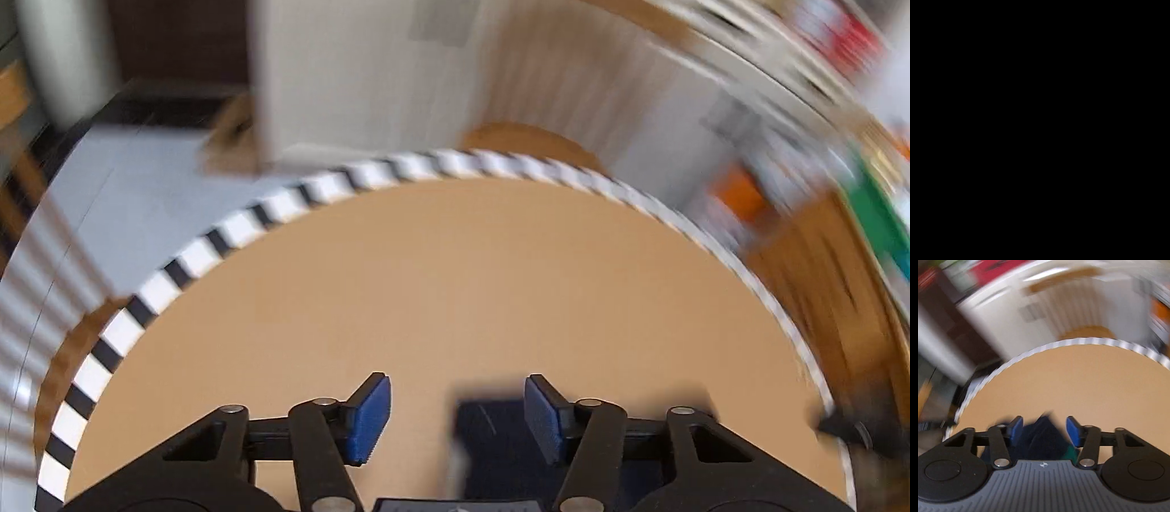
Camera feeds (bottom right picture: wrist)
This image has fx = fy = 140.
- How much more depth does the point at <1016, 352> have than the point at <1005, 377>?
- About 87.4 cm
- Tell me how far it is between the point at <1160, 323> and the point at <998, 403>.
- About 114.3 cm
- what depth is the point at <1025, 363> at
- About 52.2 cm
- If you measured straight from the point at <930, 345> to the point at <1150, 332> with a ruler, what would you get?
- About 278.5 cm
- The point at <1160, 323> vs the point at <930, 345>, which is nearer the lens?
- The point at <1160, 323>
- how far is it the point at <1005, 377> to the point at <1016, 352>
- About 93.3 cm
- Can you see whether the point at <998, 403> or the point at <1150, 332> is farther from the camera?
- The point at <1150, 332>
